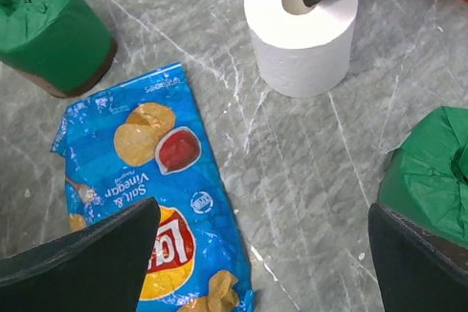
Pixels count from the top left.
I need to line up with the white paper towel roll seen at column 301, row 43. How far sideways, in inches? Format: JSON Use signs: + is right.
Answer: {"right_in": 1.1}
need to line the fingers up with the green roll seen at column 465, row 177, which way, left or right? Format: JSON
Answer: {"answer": "right"}
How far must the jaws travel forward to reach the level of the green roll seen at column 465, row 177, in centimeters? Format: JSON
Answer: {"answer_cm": 11.6}
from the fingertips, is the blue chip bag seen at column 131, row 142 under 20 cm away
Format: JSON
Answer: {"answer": false}
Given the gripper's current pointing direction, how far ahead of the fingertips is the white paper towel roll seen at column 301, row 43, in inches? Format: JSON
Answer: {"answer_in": 9.2}
